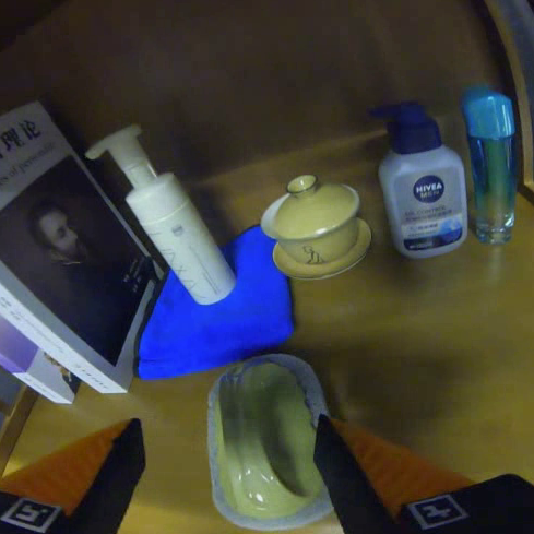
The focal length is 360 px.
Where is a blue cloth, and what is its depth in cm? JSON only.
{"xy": [199, 337], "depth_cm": 26.6}
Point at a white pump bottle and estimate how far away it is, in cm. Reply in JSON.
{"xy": [161, 203], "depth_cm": 24.5}
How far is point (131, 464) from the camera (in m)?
0.125
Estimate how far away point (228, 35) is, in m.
0.221
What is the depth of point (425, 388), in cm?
18.6
